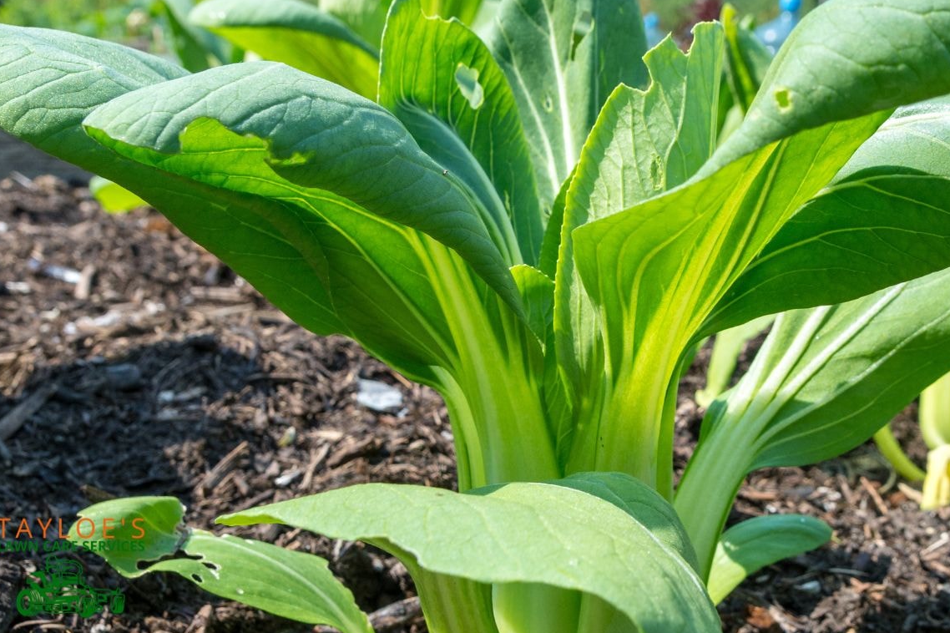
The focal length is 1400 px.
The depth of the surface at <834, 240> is 0.42 m.
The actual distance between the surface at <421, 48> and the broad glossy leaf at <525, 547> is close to 0.17 m.
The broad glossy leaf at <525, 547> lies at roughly 0.33 m from the camera.
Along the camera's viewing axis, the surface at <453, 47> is 0.44 m out.
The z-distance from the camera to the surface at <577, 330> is 0.42 m.
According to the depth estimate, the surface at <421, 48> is 0.43 m from the camera.
